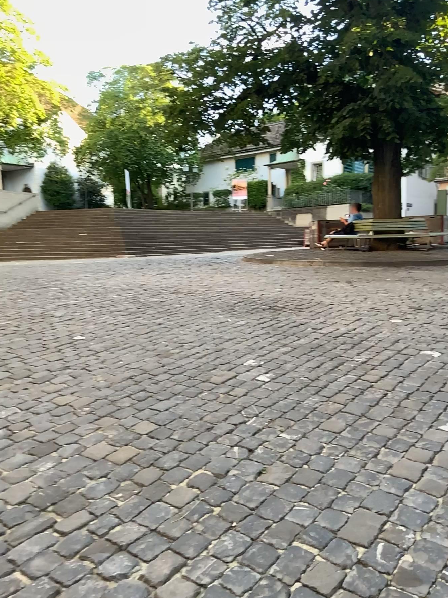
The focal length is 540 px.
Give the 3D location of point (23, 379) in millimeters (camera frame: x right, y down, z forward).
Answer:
(-1497, 598, 3989)

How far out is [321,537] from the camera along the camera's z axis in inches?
82.0

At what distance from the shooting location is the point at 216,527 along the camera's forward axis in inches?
85.1

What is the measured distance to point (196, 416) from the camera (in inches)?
128

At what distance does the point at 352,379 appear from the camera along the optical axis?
3841 mm

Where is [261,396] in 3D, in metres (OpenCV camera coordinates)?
(0.25, 0.65, 3.56)

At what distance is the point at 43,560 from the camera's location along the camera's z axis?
2.02 m

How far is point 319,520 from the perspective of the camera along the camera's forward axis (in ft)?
7.19

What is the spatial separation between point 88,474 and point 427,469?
1.62m

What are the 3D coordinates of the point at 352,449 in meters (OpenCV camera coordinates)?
(0.66, 0.78, 2.78)

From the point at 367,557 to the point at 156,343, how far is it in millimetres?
3174

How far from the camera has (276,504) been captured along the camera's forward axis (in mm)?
2307

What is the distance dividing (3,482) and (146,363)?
6.02 feet

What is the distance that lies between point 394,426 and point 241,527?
1269mm

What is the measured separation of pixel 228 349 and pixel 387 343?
139 cm

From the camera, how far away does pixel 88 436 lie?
3.01 meters

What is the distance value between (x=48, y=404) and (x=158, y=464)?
45.4 inches

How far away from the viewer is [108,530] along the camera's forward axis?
7.13 feet
